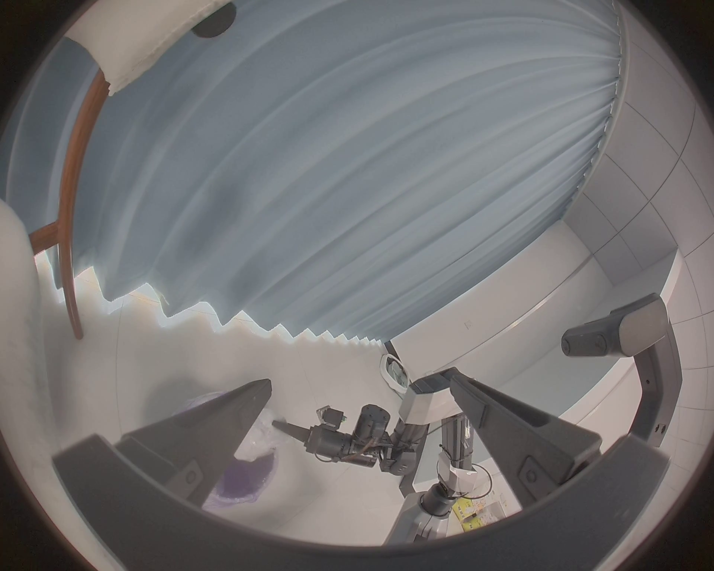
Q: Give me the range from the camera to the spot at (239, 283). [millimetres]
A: Looks like 587 millimetres.
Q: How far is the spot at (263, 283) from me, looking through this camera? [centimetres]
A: Around 57.7 centimetres.
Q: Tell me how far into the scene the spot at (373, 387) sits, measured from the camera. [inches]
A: Roughly 57.0 inches.
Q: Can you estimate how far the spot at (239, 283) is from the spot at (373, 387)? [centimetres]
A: Roughly 130.6 centimetres in a straight line.
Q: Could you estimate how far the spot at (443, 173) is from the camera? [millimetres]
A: It's roughly 542 millimetres from the lens.
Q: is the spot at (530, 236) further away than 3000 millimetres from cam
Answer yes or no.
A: No.
